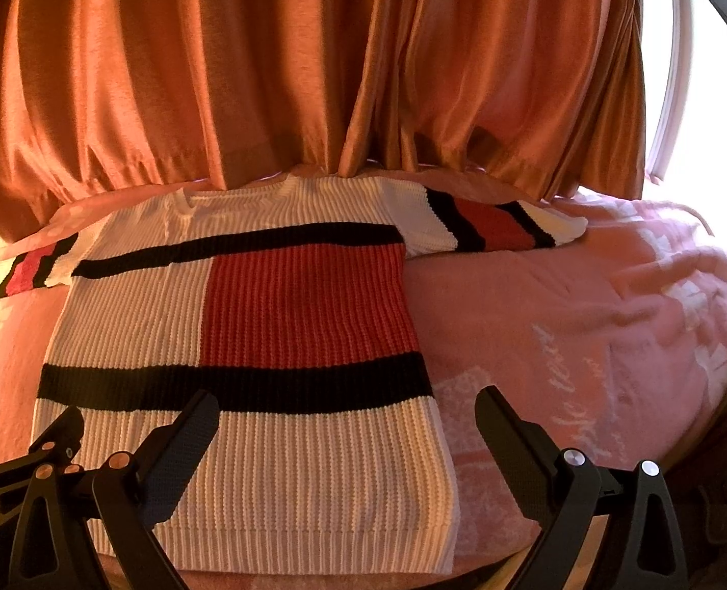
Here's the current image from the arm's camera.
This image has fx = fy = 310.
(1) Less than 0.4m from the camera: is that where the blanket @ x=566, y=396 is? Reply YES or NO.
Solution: YES
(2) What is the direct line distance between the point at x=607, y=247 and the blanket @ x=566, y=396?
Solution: ~0.388m
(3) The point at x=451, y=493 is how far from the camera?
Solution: ~0.189m
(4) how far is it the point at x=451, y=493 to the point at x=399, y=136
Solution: ~0.566m
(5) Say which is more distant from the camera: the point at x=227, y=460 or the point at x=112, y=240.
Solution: The point at x=112, y=240
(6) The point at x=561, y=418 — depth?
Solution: ~0.250m
